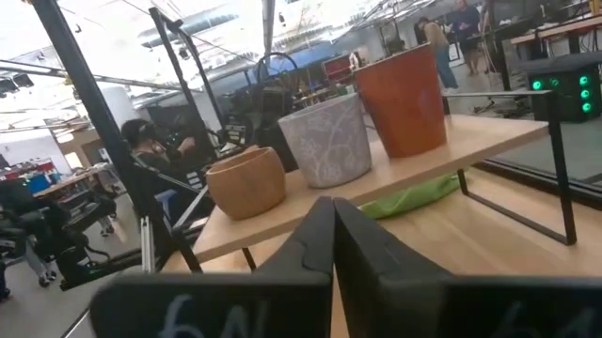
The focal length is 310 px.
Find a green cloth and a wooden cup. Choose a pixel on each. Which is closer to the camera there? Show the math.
Green cloth: at (414, 199), depth ≈ 55.3 cm
Wooden cup: at (246, 181), depth ≈ 34.0 cm
Compare the depths: 34.0 < 55.3
Closer: wooden cup
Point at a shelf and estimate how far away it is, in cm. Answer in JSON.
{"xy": [480, 140], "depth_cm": 34.0}
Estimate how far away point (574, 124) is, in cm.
258.3
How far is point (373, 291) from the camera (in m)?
0.060
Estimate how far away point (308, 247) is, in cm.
7.2
